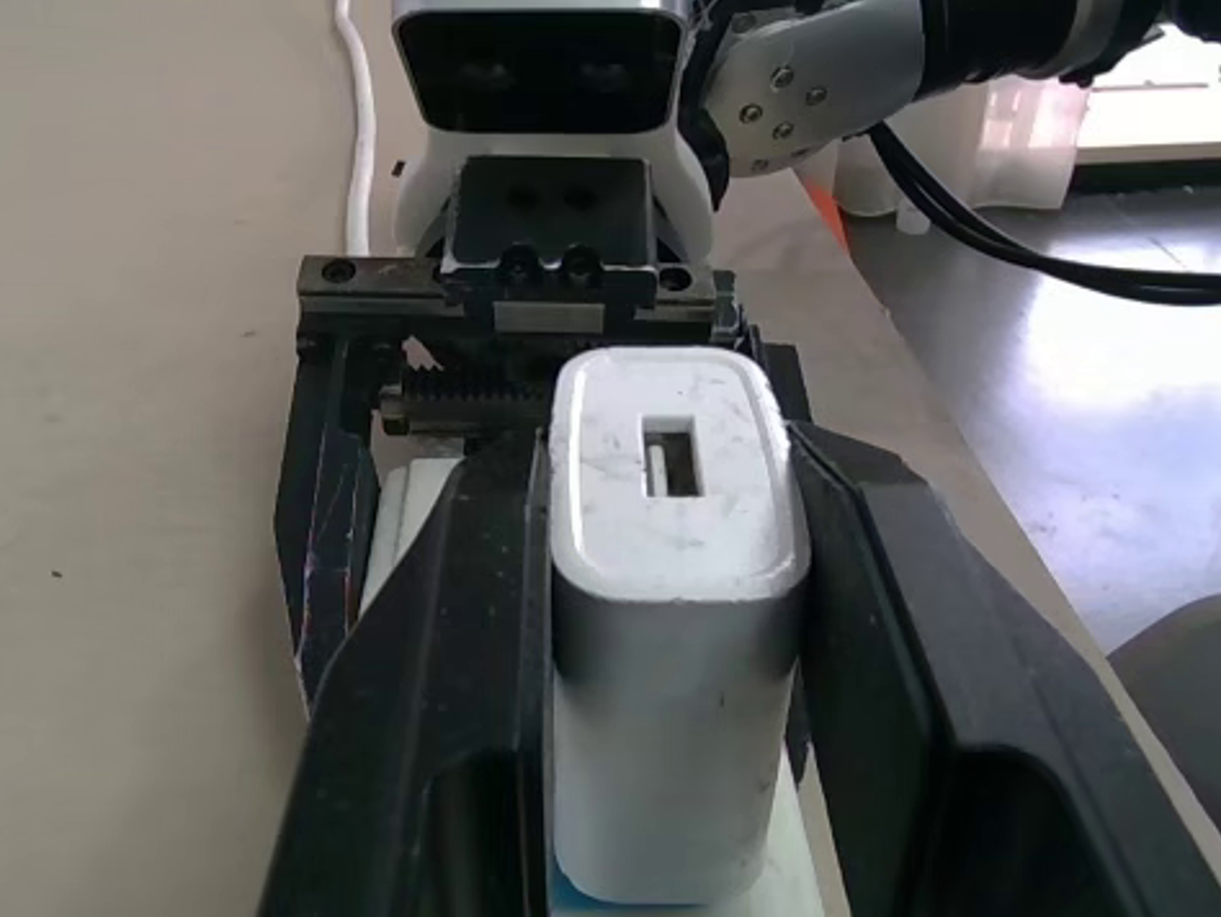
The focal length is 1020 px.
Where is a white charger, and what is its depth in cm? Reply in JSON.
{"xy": [673, 652], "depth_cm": 8.4}
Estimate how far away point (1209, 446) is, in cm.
131.9
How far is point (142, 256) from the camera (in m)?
0.306
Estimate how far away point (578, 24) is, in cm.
13.7
